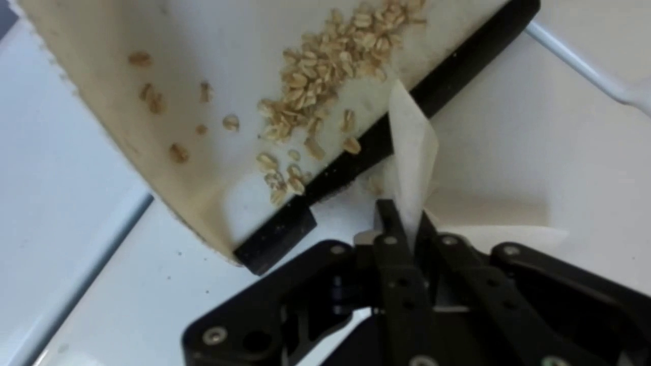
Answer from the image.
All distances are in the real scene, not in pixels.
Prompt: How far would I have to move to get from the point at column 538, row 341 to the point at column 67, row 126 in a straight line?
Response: 18 centimetres

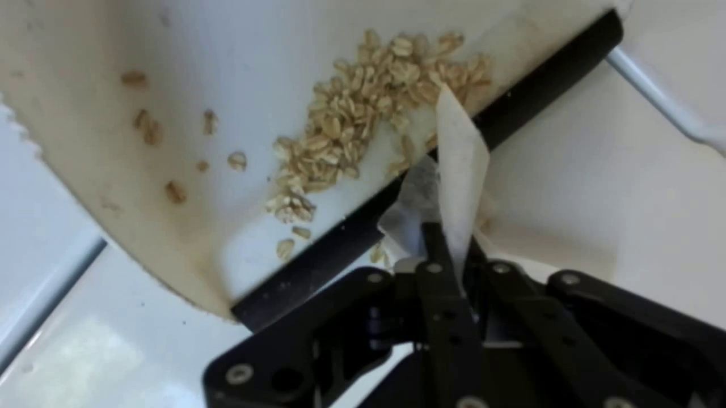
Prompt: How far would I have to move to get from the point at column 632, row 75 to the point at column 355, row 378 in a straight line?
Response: 17 centimetres

